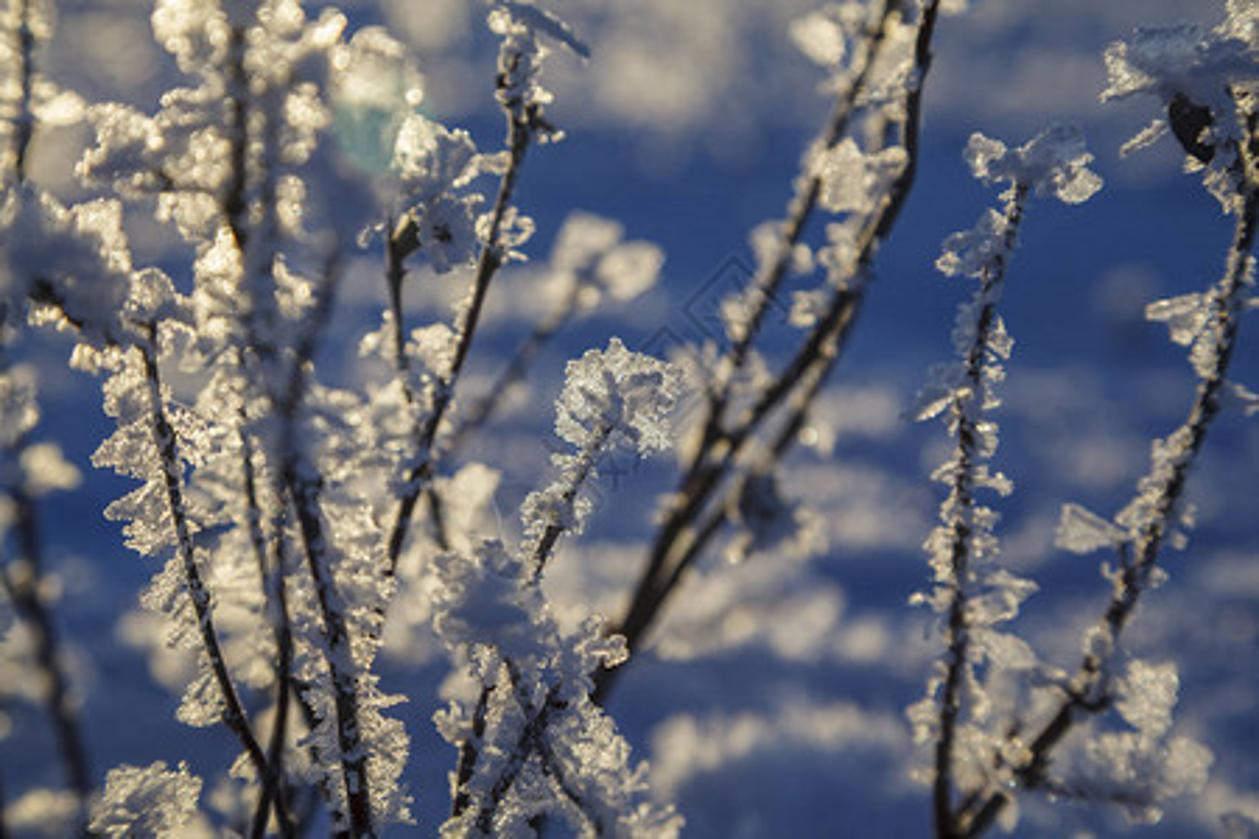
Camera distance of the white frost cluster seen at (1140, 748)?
About 119 millimeters

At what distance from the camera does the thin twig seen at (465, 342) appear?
About 119 millimeters

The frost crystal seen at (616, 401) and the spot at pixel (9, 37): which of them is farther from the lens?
The frost crystal seen at (616, 401)

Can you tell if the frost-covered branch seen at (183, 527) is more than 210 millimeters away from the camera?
No

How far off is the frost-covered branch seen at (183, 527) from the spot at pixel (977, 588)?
About 100 millimeters

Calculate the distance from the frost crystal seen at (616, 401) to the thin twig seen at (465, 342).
About 27 millimeters

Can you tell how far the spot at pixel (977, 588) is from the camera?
About 120 millimeters

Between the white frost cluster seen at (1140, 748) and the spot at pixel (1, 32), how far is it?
About 152 millimeters

